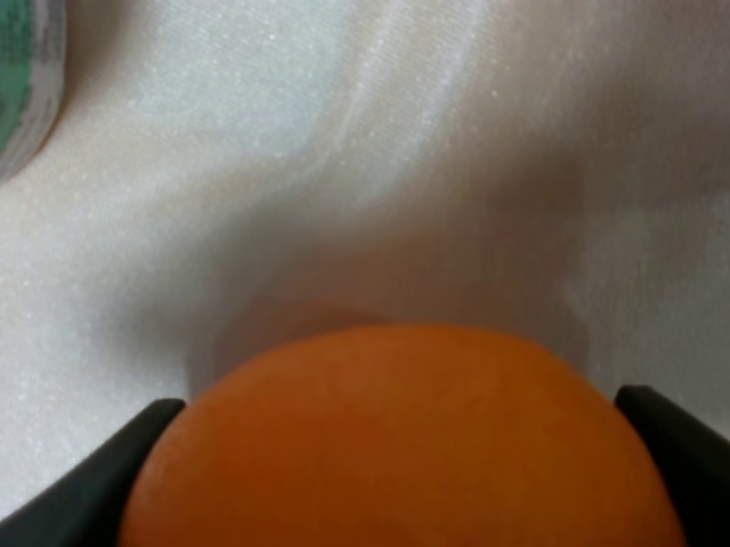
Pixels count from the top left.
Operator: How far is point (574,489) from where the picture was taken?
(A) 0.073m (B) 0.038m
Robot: A
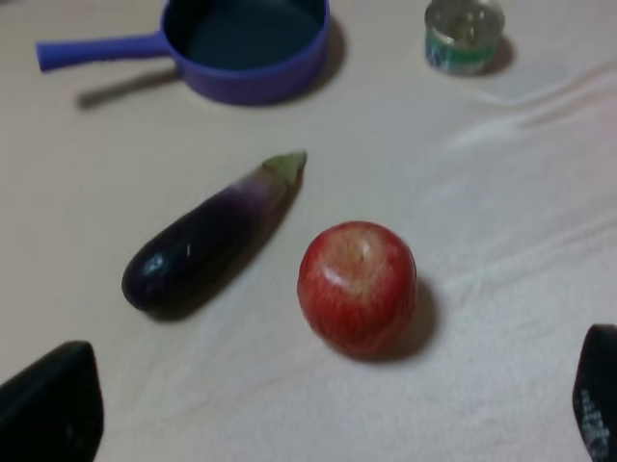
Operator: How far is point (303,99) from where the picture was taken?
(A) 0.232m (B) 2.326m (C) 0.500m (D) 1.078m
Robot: C
